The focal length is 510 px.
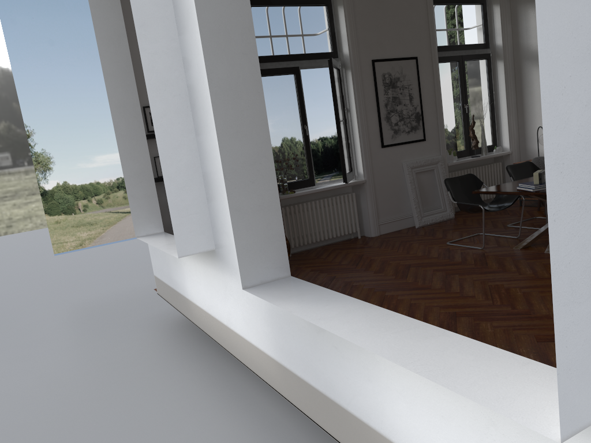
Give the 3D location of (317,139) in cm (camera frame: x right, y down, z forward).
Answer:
(47, -203, 1121)

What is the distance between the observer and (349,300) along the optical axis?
2303 mm

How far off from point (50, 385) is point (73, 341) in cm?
130

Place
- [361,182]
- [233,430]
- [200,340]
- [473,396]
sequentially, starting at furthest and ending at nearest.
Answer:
[361,182] > [200,340] > [233,430] > [473,396]

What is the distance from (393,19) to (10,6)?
616 cm

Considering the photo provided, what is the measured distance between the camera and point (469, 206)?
6291 mm

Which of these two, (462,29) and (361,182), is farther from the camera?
(462,29)

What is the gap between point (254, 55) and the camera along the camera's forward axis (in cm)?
266

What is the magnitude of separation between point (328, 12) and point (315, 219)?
10.1 ft

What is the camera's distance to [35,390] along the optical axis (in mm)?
5009

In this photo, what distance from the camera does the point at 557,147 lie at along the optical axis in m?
1.03

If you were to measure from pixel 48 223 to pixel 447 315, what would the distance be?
7207 millimetres

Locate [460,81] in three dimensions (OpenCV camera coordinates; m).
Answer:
(2.87, -2.65, 8.92)

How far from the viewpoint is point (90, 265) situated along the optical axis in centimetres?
1137

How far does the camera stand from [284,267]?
9.38 ft

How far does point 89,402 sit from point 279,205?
118 inches

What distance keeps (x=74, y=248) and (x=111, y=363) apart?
4292mm

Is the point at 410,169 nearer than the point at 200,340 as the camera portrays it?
No

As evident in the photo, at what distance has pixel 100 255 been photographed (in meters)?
12.4

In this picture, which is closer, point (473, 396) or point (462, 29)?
point (473, 396)

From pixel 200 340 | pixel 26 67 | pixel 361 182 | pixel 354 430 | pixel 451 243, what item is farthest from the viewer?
pixel 26 67

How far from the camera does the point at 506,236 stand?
672 cm

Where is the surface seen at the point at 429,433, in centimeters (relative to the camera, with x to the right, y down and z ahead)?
(54, 80, 204)
